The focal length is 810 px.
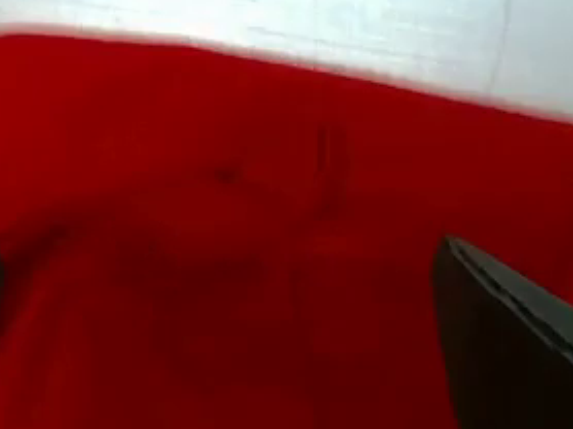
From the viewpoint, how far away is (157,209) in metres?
0.213

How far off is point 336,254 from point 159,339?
0.179ft

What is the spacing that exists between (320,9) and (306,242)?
62 mm

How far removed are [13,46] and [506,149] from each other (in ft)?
0.445

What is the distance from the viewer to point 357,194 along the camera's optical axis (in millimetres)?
214

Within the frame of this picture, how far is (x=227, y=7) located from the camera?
21.4 centimetres

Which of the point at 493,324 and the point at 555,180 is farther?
the point at 555,180

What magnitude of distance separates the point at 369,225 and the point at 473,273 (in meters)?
0.087

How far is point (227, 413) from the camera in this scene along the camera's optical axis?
0.227m

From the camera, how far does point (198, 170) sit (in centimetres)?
21.3

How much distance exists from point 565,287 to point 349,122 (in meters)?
0.072

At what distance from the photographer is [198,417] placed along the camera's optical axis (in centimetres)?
22.7

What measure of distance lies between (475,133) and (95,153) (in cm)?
10.1

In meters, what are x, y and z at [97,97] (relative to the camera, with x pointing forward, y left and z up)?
(0.214, 0.051, 0.031)

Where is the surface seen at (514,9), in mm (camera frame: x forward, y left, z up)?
(214, -60, 55)

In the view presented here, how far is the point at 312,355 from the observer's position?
22.4cm

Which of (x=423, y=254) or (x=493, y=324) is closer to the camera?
(x=493, y=324)

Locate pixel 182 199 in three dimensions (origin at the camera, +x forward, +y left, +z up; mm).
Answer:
(212, 28, 4)

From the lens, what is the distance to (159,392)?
0.742 feet

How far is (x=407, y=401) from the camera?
0.225 m
